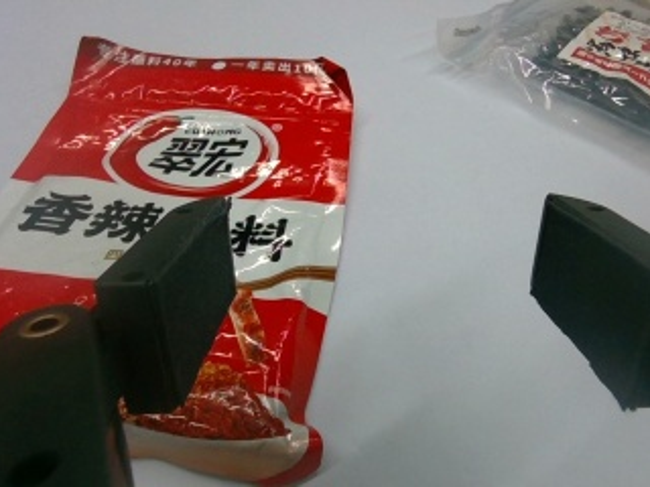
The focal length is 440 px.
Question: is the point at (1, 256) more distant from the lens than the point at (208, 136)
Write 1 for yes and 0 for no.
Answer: 0

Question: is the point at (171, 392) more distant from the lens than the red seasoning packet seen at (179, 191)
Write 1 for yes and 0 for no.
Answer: 0

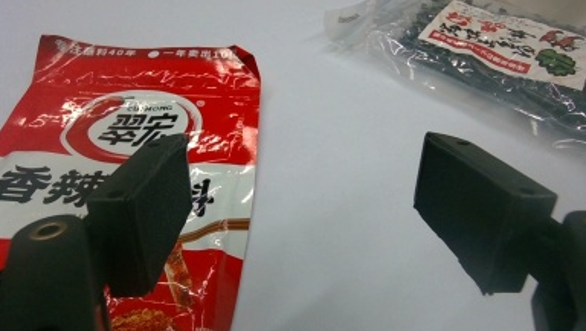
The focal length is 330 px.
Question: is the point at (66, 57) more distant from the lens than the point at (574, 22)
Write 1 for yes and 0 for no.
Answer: 0

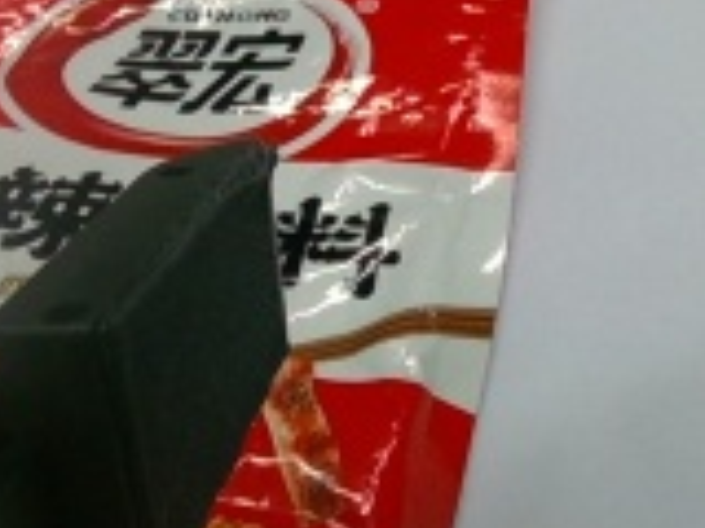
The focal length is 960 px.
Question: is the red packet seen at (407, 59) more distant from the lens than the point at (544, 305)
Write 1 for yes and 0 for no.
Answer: 1

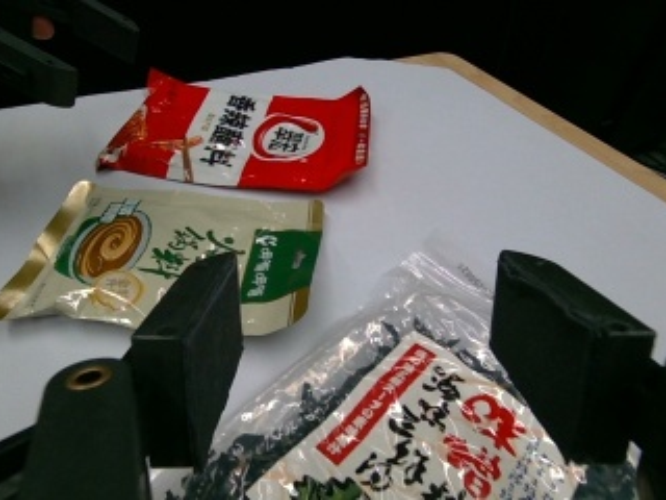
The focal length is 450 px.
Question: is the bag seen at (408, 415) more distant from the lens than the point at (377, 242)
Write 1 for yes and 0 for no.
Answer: 0

